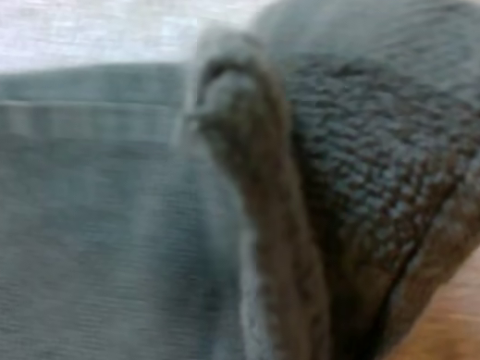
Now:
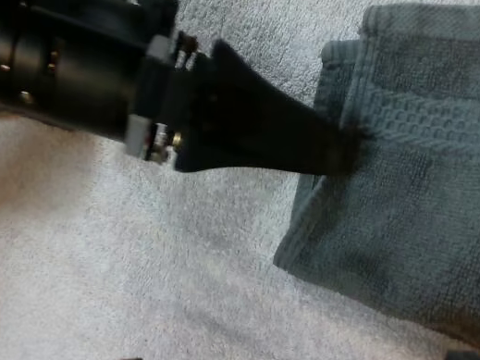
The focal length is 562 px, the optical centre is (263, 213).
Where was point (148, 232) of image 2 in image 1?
out of view
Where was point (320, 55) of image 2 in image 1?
out of view
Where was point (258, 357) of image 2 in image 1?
out of view
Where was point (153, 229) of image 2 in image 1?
out of view
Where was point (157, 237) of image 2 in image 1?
out of view
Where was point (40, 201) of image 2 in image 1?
out of view
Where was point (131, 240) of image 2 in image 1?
out of view
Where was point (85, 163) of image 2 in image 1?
out of view
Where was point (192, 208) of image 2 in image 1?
out of view
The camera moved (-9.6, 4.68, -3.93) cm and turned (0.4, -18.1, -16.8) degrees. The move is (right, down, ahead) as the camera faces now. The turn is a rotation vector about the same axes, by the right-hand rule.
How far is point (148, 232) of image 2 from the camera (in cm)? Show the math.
Same point in image 1: out of view, so can't triangulate
Depth by eye ≈ 37.3 cm
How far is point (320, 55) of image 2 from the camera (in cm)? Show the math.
Same point in image 1: out of view, so can't triangulate
Depth by eye ≈ 31.5 cm
